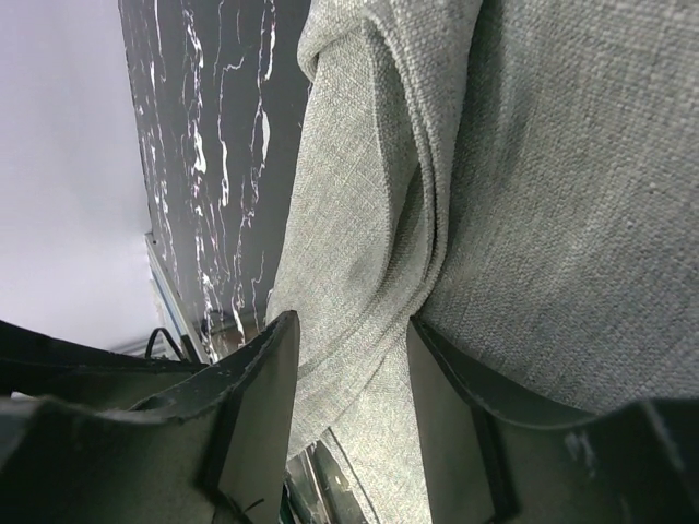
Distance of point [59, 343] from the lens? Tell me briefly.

The range from the camera to point [59, 343] is 20.4 cm.

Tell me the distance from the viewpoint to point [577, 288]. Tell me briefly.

Point [577, 288] sits 10.1 cm from the camera.

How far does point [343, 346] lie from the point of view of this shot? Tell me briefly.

The estimated depth of point [343, 346] from the camera is 17.3 cm.

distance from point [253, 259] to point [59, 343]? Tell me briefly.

Measured point to point, point [253, 259] and point [59, 343] are 12.1 cm apart.

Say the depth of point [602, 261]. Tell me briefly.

The estimated depth of point [602, 261] from the camera is 9.4 cm.

